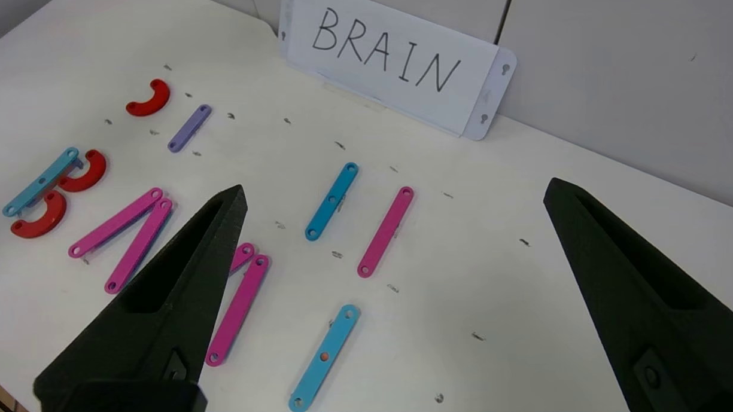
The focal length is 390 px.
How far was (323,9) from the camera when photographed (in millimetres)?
541

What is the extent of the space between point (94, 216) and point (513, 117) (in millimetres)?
575

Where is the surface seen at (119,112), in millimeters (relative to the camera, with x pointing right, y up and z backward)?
(-372, 141, -581)

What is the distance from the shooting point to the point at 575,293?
1.416ft

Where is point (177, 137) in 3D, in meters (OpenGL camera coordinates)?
(-0.267, 0.096, -0.547)

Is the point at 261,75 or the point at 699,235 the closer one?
the point at 699,235

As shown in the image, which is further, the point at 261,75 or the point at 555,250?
the point at 261,75

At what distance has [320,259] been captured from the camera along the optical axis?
1.518ft

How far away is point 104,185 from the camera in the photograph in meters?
0.524

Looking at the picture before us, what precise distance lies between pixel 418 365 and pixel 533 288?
0.155 m

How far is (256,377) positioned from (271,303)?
0.256ft

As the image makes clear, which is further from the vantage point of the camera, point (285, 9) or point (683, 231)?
point (285, 9)

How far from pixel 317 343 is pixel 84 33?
0.666 meters

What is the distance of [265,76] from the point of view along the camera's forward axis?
1.969 feet

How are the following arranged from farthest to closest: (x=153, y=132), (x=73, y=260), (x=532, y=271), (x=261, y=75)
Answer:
(x=261, y=75), (x=153, y=132), (x=73, y=260), (x=532, y=271)

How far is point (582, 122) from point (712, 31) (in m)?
0.155

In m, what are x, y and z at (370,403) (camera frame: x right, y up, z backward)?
(0.003, -0.201, -0.392)

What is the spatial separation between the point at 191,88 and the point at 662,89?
2.006 ft

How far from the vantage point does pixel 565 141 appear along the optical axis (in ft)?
1.710

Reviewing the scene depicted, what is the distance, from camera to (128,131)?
0.564m

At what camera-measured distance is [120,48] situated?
2.112 ft

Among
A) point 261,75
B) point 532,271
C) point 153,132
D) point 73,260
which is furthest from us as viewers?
point 261,75

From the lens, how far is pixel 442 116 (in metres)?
0.530
